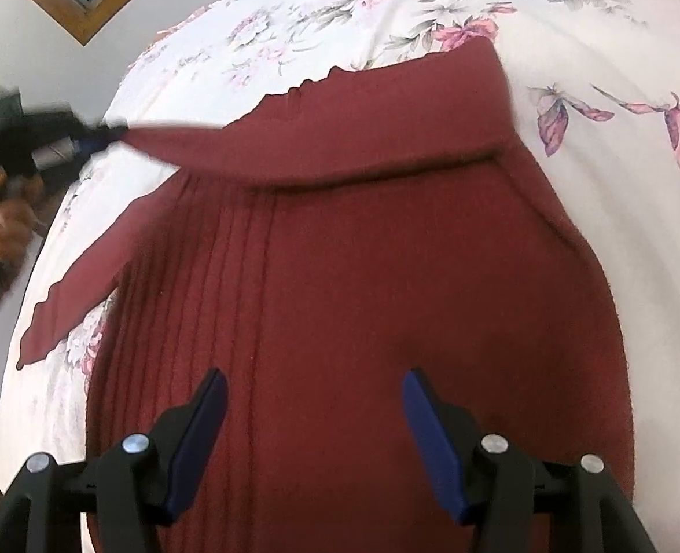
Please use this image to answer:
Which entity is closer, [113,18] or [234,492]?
[234,492]

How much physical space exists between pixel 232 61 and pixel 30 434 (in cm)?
82.6

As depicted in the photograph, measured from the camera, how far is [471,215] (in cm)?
22.1

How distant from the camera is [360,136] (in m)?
0.303

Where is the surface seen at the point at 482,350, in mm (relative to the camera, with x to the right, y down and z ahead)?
(80, 41, 184)

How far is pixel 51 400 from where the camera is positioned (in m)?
0.363

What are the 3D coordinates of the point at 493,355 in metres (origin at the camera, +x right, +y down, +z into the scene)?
(0.085, 0.043, 0.180)

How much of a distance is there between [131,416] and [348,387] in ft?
0.746

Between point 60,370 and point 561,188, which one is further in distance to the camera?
point 60,370

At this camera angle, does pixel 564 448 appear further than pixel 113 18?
No

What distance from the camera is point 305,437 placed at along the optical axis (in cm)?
20.6

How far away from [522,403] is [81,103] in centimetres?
277.1

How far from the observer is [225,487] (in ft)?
0.693

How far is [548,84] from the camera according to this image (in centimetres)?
23.6

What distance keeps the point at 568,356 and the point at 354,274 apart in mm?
149

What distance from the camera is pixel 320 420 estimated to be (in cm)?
20.7

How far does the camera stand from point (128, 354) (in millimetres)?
315
